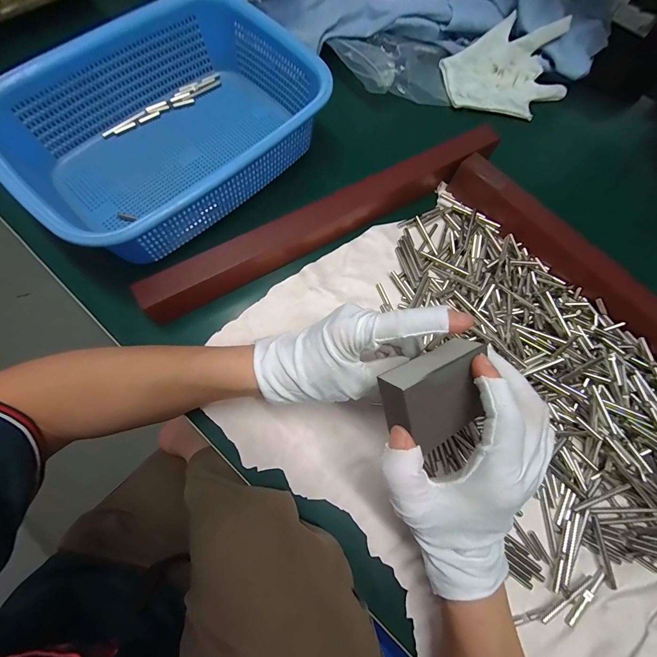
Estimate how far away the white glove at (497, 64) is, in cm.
38.8
